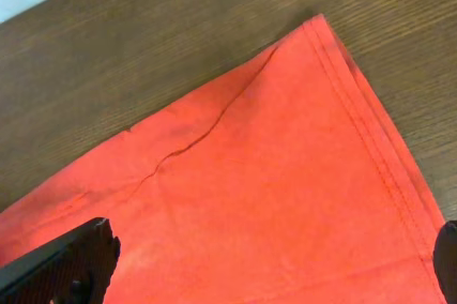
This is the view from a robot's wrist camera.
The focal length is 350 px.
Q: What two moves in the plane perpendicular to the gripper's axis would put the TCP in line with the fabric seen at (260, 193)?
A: left by 0.4 in, then down by 2.9 in
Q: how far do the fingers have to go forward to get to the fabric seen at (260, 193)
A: 4.5 in
